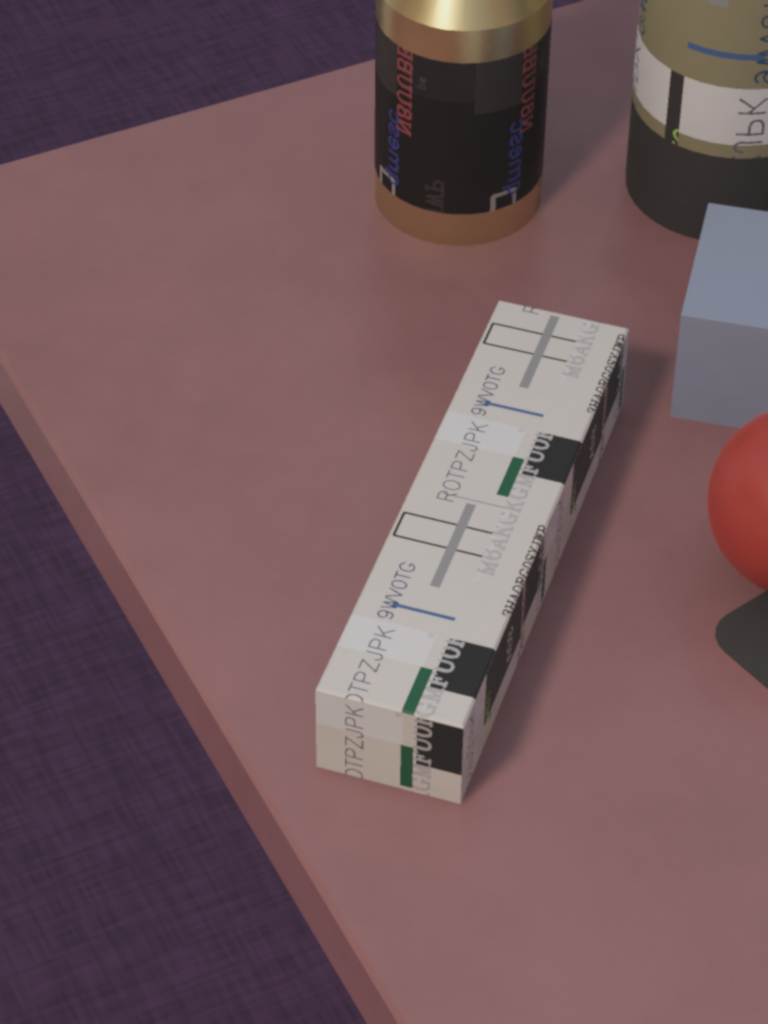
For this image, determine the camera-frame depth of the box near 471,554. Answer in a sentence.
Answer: I'd say 89.5 centimetres.
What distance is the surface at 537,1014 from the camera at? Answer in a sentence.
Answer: That's 81.3 centimetres.
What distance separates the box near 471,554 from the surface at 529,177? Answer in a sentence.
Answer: It's about 21.6 centimetres.
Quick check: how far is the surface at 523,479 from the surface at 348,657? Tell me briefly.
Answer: ~9.7 centimetres
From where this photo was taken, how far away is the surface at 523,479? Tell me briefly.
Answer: Somewhere near 91.9 centimetres.
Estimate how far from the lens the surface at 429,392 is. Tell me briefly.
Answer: Approximately 100.5 centimetres.
